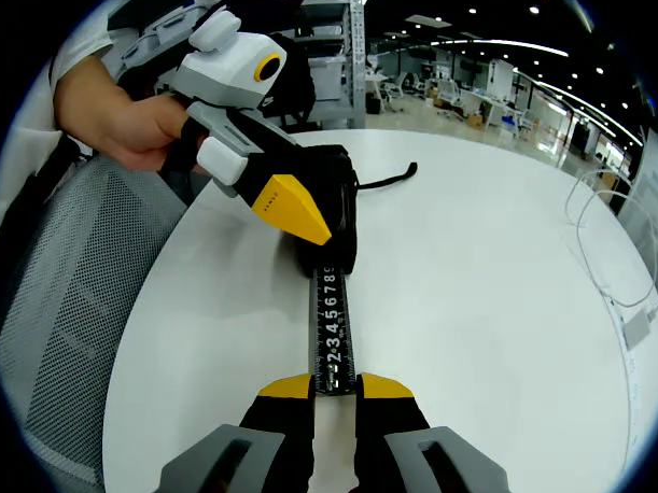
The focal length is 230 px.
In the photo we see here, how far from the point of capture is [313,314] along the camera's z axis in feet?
0.441

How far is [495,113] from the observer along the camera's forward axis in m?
2.843

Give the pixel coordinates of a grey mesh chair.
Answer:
(65, 310)

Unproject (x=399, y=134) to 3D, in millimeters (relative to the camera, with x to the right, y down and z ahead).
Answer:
(146, -243, 430)

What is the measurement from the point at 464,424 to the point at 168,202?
0.406m

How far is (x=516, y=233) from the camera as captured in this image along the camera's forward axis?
20.7cm

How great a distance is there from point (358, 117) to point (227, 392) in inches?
40.29

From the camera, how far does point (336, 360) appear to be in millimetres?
113

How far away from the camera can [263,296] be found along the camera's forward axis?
0.172 m

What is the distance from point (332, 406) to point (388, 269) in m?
0.115

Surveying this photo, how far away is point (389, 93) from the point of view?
3.907 meters

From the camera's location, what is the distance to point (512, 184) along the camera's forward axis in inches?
11.41

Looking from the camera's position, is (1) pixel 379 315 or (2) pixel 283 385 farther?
(1) pixel 379 315

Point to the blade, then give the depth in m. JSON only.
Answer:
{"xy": [331, 329], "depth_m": 0.126}

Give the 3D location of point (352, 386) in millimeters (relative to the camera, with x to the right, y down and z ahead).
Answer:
(12, 75, 105)

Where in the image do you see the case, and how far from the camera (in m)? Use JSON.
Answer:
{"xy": [329, 200], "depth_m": 0.155}

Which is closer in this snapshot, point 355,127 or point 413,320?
point 413,320

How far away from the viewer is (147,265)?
8.76 inches

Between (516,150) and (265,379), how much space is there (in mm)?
4092
